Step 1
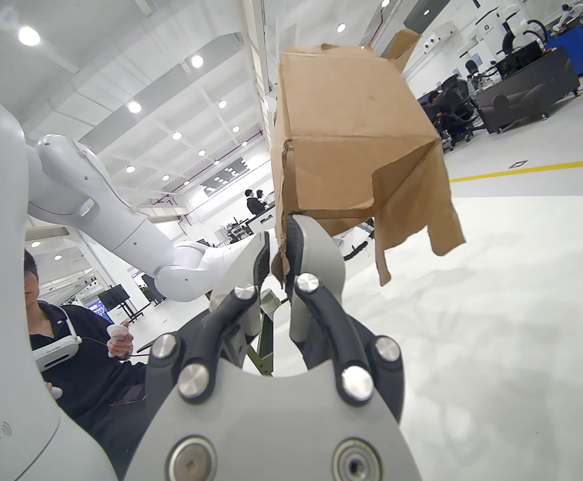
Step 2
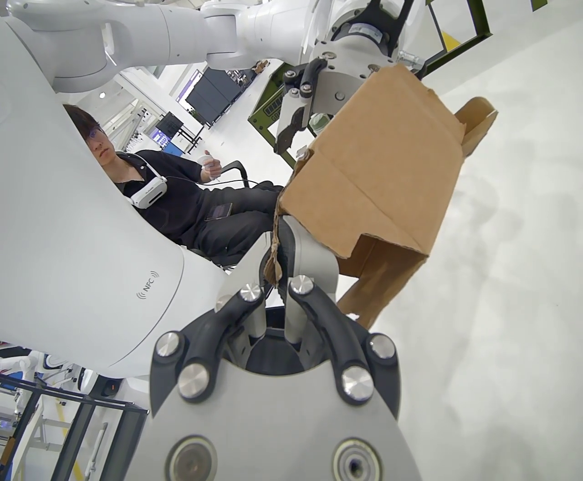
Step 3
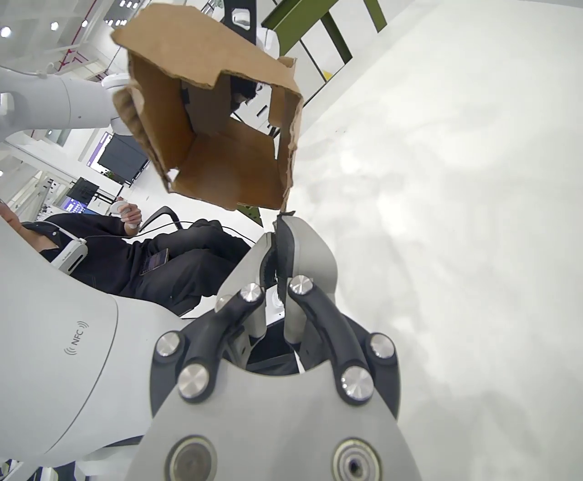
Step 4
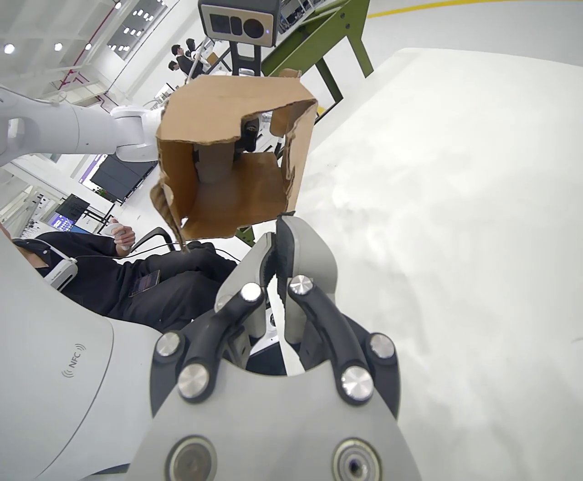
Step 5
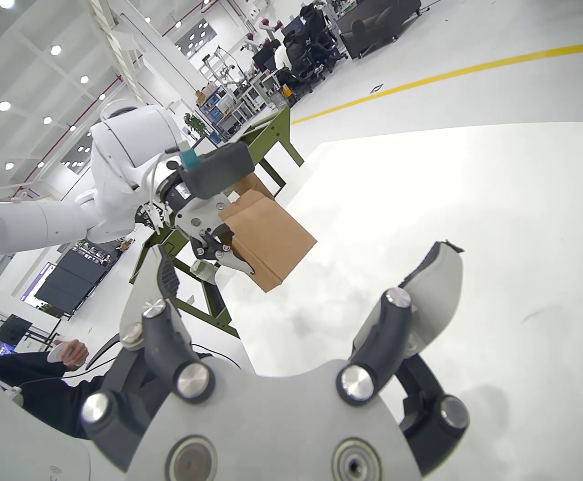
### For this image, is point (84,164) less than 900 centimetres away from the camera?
yep

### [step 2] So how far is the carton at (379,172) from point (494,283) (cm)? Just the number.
23

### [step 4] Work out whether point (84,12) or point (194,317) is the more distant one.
point (84,12)

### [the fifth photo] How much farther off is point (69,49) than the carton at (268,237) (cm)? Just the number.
341

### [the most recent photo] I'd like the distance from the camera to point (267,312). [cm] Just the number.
46

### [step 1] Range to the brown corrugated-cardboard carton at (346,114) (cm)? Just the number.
11

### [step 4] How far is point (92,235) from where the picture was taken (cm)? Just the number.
94

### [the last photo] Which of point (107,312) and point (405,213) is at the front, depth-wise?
point (405,213)

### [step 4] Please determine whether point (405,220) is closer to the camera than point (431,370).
nope

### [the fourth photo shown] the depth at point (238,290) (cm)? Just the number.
9

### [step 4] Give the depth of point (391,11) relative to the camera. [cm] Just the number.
240

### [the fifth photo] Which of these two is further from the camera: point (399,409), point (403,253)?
point (403,253)

